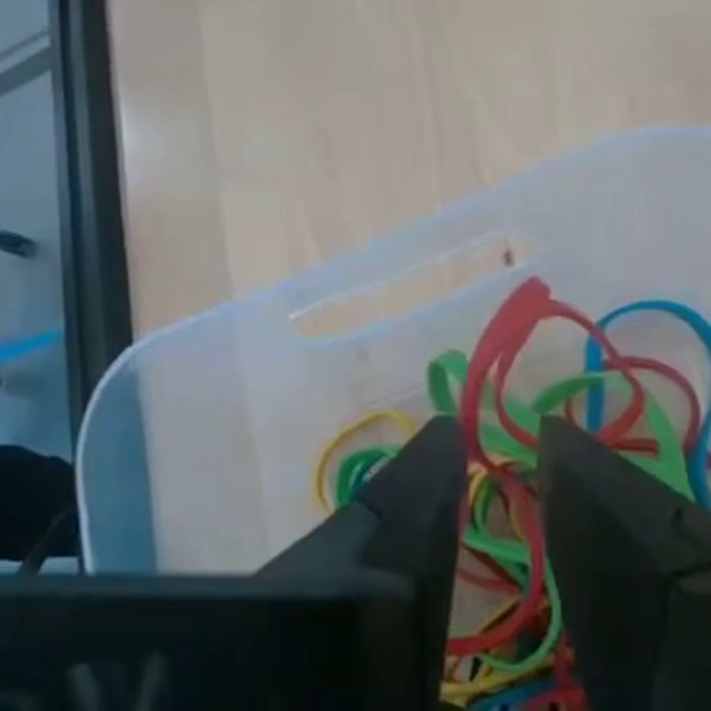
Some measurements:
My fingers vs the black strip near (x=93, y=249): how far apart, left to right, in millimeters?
left by 140 mm
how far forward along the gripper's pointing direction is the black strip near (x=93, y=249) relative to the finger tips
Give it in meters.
approx. 0.145 m
